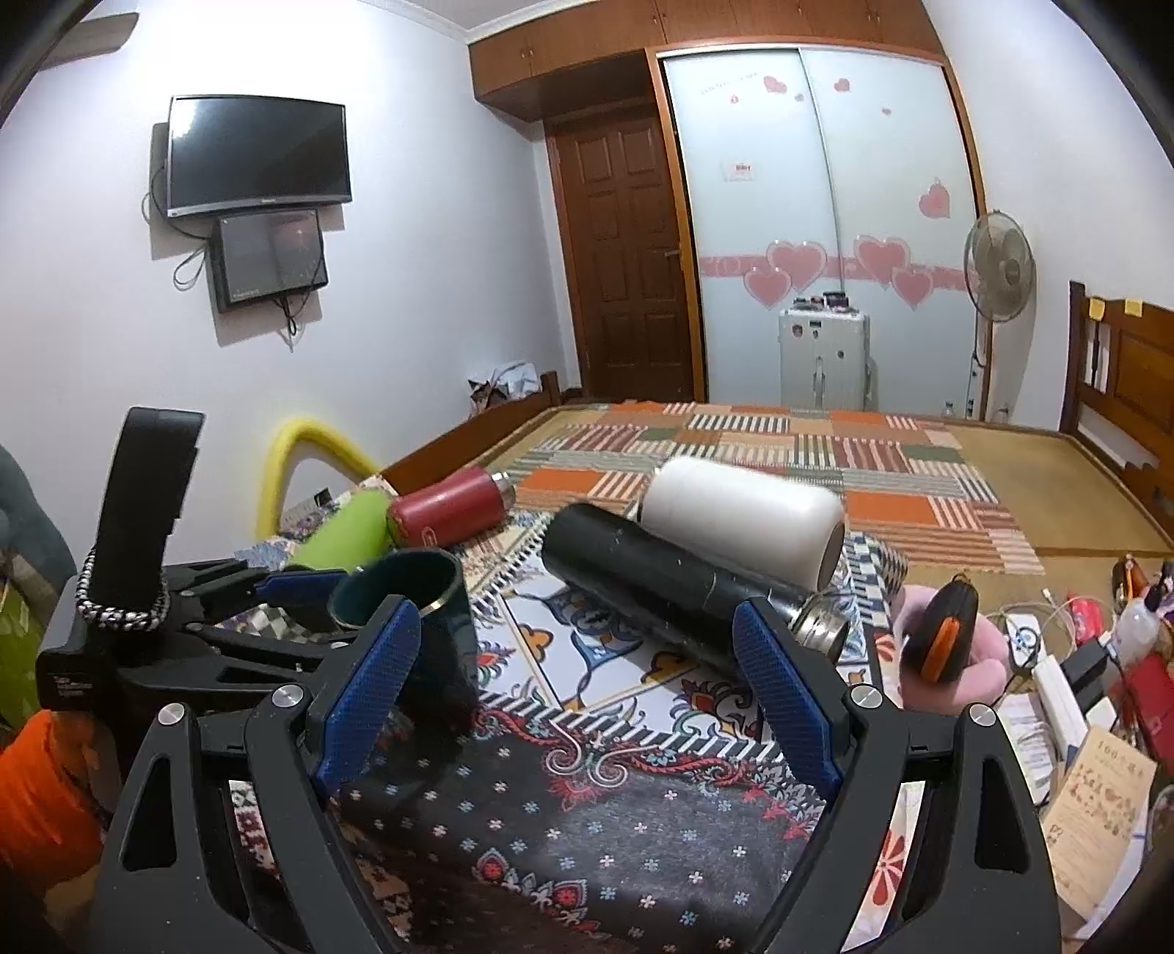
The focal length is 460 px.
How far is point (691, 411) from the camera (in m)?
1.35
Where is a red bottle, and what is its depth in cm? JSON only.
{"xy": [470, 501], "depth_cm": 42.7}
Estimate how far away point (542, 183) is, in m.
2.56
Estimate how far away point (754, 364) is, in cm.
202.9
